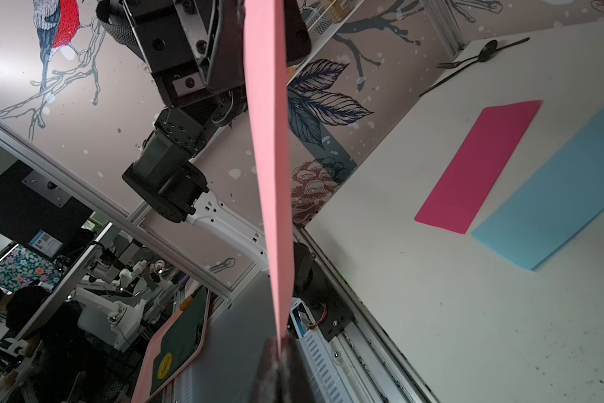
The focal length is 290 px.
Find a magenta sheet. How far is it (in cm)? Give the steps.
Location: (452, 206)
Opposite edges: (439, 227), (511, 104)
Size in pixels = √((511 − 439)² + (227 − 104)²) = 143 px
Physical size ≈ 29.7 cm
Depth = focal length × physical size ÷ size in pixels = 290 × 29.7 ÷ 143 = 60.2 cm
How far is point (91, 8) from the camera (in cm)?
66.3
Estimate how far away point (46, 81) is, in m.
0.672
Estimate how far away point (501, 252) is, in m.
0.446
